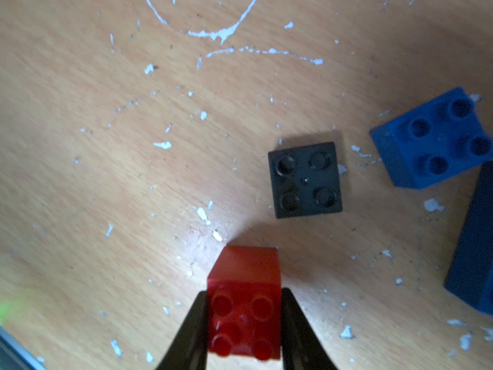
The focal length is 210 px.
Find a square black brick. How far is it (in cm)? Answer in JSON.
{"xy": [304, 170], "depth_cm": 9.8}
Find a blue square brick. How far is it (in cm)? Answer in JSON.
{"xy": [432, 143], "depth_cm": 9.1}
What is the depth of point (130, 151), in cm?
13.3
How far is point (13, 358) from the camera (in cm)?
17.4
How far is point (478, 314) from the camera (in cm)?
10.5
